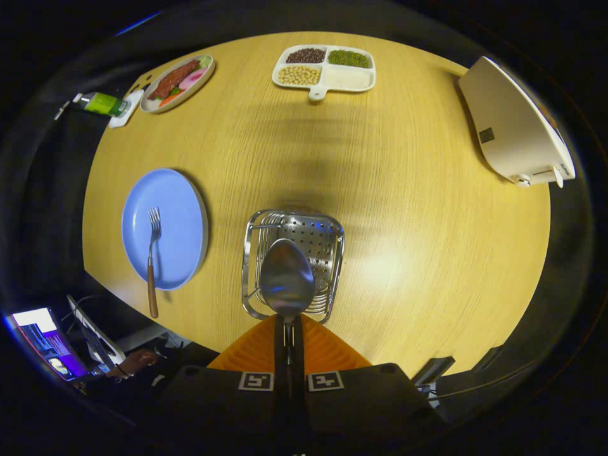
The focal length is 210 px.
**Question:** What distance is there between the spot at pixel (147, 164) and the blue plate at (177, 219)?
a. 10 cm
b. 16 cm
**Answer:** b.

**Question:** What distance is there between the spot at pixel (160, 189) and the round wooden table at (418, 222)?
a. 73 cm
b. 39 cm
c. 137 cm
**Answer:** b.

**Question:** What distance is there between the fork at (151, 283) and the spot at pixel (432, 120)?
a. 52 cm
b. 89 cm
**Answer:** a.

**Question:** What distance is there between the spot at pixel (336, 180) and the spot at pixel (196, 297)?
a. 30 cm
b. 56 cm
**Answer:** a.

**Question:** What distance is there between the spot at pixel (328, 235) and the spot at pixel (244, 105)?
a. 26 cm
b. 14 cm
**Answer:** a.

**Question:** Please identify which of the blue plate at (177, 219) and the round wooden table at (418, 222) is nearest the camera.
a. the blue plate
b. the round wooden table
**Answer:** b.

